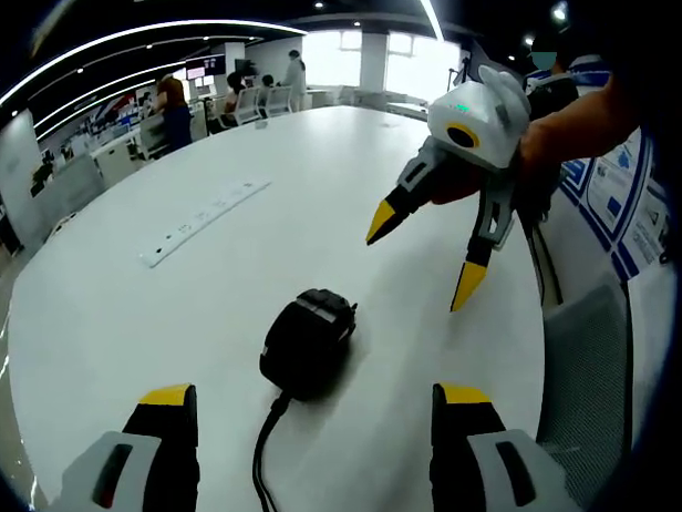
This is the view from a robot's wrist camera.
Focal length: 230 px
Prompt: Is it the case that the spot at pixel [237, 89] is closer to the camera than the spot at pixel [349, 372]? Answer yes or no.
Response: No.

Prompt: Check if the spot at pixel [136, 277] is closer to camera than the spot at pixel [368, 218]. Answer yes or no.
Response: Yes.

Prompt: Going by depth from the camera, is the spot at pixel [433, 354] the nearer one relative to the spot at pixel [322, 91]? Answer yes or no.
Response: Yes.

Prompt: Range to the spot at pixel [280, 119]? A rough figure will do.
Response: 1.05 metres, roughly.

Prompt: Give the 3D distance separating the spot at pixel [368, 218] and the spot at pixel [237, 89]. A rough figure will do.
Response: My estimate is 3.32 metres.

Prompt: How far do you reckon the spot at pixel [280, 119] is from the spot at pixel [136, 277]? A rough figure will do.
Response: I'd say 1.09 metres.

